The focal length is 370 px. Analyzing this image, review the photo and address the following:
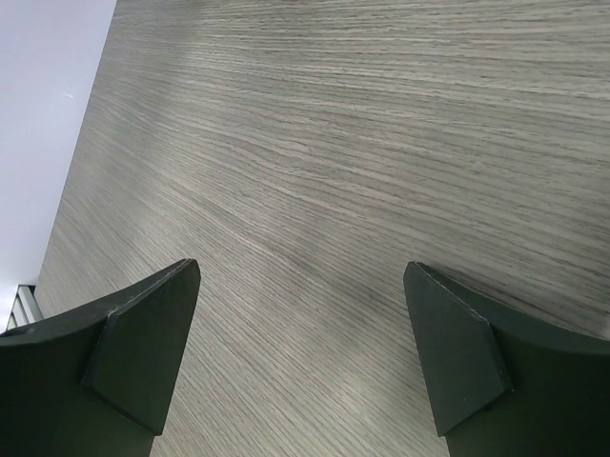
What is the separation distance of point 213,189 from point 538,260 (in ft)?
0.634

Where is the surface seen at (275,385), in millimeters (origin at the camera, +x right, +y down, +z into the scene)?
(-16, 81, 191)

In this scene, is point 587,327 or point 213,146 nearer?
point 587,327

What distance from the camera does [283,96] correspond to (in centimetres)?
21.8

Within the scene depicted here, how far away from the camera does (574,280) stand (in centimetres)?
11.7

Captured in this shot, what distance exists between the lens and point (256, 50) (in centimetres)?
24.2

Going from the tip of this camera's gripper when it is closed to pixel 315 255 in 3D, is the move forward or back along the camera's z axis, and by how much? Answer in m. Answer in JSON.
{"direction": "forward", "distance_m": 0.037}

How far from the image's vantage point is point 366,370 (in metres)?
0.159

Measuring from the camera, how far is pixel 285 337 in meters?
0.192

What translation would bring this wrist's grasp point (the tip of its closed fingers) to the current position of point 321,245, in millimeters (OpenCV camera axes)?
(10, -10, 35)

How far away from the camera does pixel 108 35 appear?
1.422ft

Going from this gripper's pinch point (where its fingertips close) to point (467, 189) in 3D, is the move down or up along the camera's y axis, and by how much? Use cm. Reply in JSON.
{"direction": "up", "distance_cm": 3.3}

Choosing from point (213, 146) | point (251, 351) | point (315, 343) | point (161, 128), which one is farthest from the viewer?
point (161, 128)

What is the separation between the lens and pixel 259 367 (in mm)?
200

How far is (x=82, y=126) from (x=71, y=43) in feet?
0.330

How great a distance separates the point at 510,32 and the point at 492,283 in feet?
0.311

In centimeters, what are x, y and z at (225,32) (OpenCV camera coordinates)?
(-5.9, -14.2, 26.8)

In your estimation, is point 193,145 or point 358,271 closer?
point 358,271

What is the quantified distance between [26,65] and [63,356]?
501 mm

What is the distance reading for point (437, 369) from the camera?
0.376ft

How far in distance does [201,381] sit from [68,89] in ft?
1.384

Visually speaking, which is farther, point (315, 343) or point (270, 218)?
point (270, 218)

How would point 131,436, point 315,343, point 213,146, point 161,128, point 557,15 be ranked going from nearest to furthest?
point 131,436, point 557,15, point 315,343, point 213,146, point 161,128

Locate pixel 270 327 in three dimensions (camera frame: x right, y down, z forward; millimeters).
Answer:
(-19, 53, 199)

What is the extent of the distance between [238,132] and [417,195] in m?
0.134

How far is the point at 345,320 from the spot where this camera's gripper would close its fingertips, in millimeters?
38

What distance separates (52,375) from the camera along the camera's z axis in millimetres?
65
